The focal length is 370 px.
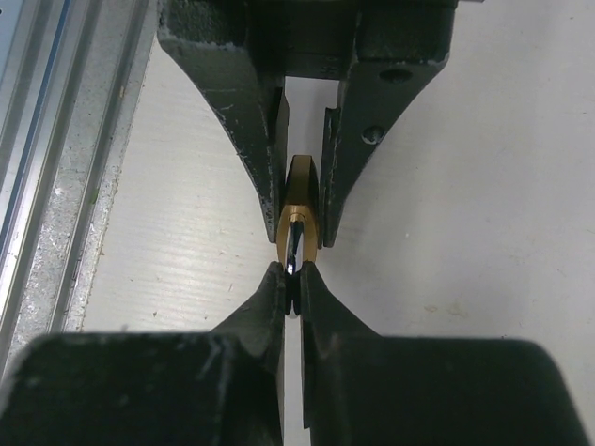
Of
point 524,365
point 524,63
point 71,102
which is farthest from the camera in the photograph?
point 71,102

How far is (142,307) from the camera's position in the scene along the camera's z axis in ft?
0.67

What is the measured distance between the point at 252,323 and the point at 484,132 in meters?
0.18

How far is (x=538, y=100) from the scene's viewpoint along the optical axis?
20.0 centimetres

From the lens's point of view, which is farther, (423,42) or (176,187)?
(176,187)

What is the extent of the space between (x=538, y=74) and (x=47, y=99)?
0.949 ft

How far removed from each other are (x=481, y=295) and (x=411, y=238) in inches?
1.85

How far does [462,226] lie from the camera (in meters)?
0.20

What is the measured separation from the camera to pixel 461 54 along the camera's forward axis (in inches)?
8.10

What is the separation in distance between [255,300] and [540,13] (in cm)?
22.9

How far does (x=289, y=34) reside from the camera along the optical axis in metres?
0.11

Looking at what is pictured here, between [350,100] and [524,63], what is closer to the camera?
[350,100]

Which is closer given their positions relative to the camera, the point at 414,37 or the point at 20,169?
the point at 414,37

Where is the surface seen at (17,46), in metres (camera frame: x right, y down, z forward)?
(-0.176, -0.111, 0.229)

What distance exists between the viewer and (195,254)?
20.5 cm

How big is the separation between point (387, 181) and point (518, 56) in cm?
10.2

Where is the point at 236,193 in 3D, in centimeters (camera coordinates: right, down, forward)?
(-3.4, -1.6, 20.7)

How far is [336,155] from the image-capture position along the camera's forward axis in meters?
0.13

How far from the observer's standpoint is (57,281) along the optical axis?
0.698ft

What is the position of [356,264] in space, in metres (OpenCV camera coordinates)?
(0.032, 0.022, 0.198)

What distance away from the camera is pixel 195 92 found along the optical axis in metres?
0.21

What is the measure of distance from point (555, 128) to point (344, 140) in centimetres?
14.8

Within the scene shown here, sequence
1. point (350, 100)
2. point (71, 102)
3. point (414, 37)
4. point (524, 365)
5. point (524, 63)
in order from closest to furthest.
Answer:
1. point (524, 365)
2. point (414, 37)
3. point (350, 100)
4. point (524, 63)
5. point (71, 102)
